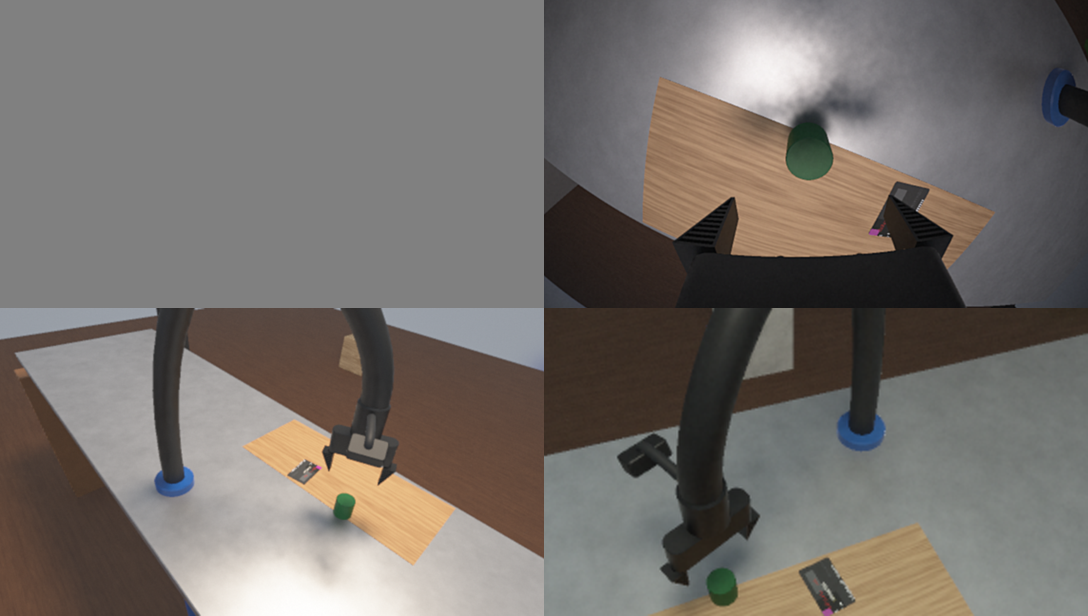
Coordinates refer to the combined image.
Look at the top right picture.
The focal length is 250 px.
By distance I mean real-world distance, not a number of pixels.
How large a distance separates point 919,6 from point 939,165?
18.5 centimetres

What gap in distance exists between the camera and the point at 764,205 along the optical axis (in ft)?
0.930

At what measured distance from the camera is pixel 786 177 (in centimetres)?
26.9

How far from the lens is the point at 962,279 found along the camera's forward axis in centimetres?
40.1

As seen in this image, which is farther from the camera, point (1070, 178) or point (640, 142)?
point (1070, 178)

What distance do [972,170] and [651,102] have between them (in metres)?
0.407

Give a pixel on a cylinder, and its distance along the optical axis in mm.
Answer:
(809, 152), 210 mm

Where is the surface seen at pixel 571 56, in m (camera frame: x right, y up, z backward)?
(-0.314, 0.123, -0.183)

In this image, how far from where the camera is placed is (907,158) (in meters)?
0.270

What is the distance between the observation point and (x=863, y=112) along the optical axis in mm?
245

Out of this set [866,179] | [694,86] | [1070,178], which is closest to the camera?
[694,86]

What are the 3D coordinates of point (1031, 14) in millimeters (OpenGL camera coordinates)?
(292, 179, -199)

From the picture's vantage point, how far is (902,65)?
22.6 cm

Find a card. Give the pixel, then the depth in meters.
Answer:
(906, 195), 0.290 meters

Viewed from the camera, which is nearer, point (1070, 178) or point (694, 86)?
point (694, 86)

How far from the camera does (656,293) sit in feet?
5.772

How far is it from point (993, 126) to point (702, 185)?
0.373 metres

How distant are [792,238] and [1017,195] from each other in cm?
37.6

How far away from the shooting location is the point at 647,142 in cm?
24.0
